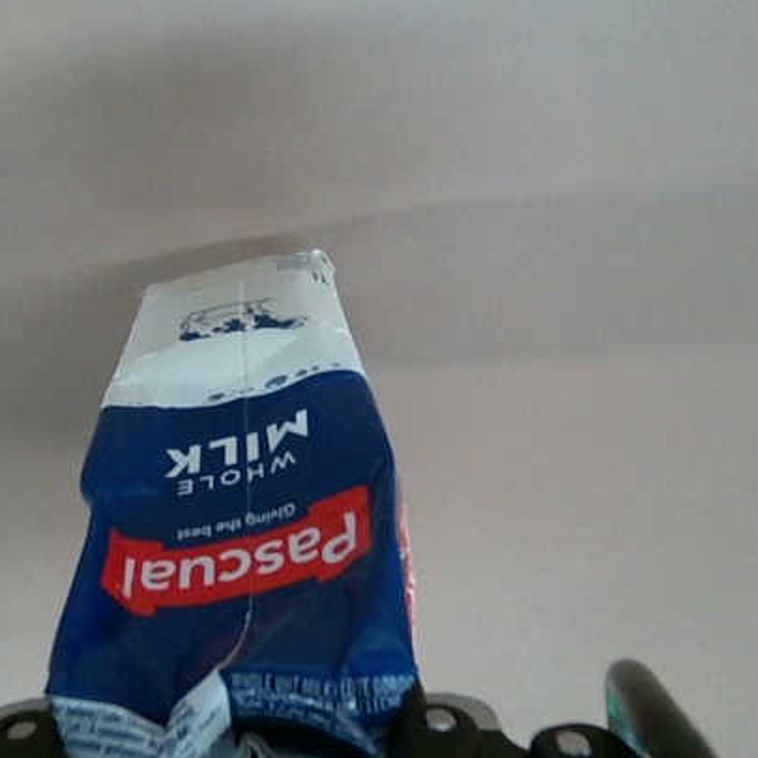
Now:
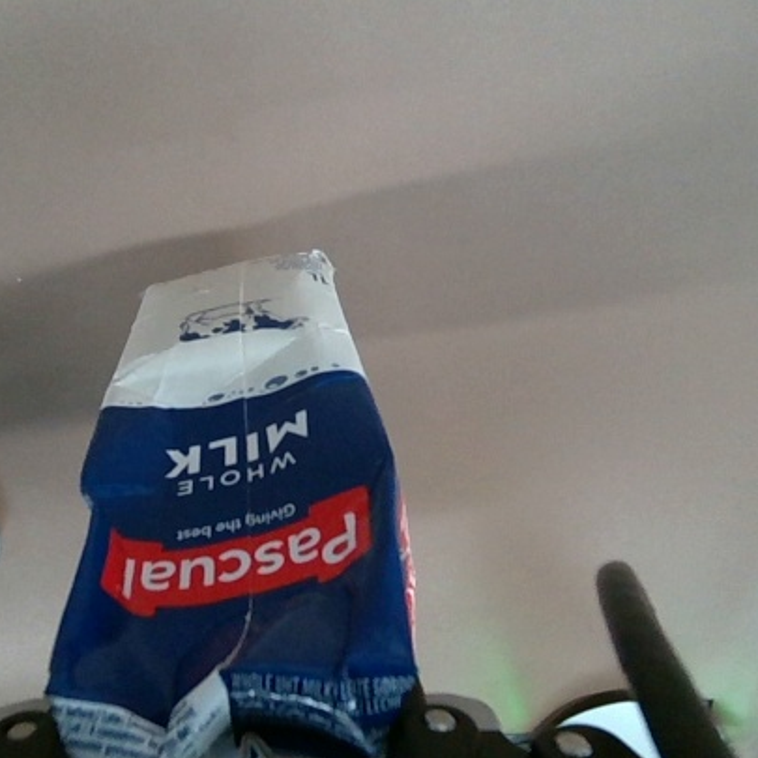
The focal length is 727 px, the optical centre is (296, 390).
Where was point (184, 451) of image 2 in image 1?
moved
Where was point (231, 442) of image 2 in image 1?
moved
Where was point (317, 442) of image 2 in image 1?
moved
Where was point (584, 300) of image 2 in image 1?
hidden
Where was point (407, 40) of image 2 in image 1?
out of view
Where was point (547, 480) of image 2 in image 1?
hidden
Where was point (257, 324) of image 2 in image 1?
moved
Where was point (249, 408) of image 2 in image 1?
moved
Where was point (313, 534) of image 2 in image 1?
moved
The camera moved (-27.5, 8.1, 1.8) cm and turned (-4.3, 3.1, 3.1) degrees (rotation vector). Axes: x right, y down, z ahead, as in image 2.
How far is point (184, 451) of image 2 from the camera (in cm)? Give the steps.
Match in image 1: it moved, so can't triangulate
Depth by eye: about 16.4 cm
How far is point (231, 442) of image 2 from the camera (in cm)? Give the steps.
Match in image 1: it moved, so can't triangulate
Depth by eye: about 16.5 cm
